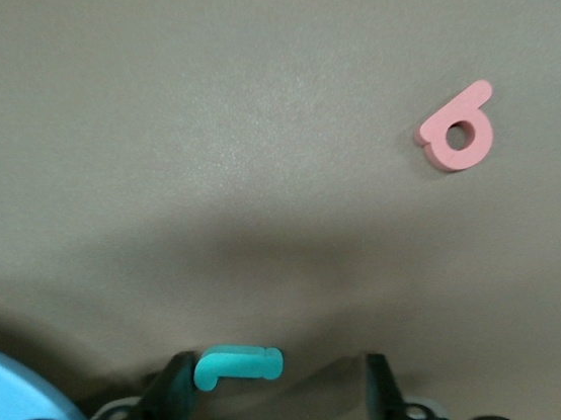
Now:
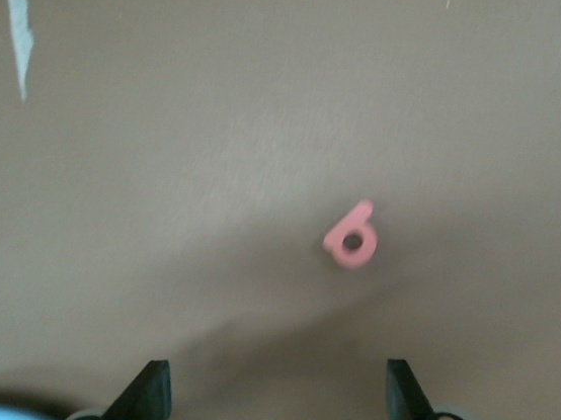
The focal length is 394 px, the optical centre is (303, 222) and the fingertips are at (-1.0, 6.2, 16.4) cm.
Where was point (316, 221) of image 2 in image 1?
[409, 106]
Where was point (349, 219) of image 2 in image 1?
[457, 106]
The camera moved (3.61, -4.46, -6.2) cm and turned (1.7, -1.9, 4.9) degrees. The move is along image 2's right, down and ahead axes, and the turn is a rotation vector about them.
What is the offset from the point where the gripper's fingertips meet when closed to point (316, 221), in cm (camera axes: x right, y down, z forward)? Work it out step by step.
Same point in image 1: (409, 106)
Lens distortion: small
With the camera's turn undone = (409, 106) rotated by (-1.7, 1.9, -4.9) degrees = (412, 108)
Shift in y = 108 - 221 = -113 px
Pixels from centre = 108 - 222 = -114 px
Depth = (focal length * move down - pixels from centre * move ahead) / shift = (394 * (-4.46) - (-114) * (-6.2)) / (-113) = (-1757.24 - 706.8) / (-113) = -2464.04 / (-113) = 21.8 cm
Right of the camera = (x - centre x) * depth / focal length = (316 - 303) * 21.8 / 394 = 0.7 cm
Down from the camera = (y - centre y) * depth / focal length = (221 - 222) * 21.8 / 394 = -0.1 cm
Offset = (right, down, depth) - fingertips = (0.7, -0.1, 21.8) - (-1.0, 6.2, 16.4) = (1.7, -6.3, 5.4) cm
Between the fingers? no
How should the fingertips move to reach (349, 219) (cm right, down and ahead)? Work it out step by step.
Same point in image 1: (457, 106)
Lens distortion: small
With the camera's turn undone = (457, 106) rotated by (-1.7, 1.9, -4.9) degrees = (461, 104)
Shift in y = 104 - 219 = -115 px
Pixels from centre = 104 - 222 = -118 px
Depth = (focal length * move down - pixels from centre * move ahead) / shift = (394 * (-4.46) - (-118) * (-6.2)) / (-115) = (-1757.24 - 731.6) / (-115) = -2488.84 / (-115) = 21.6 cm
Right of the camera = (x - centre x) * depth / focal length = (349 - 303) * 21.6 / 394 = 2.5 cm
Down from the camera = (y - centre y) * depth / focal length = (219 - 222) * 21.6 / 394 = -0.2 cm
Offset = (right, down, depth) - fingertips = (2.5, -0.2, 21.6) - (-1.0, 6.2, 16.4) = (3.5, -6.4, 5.2) cm
Between the fingers? no
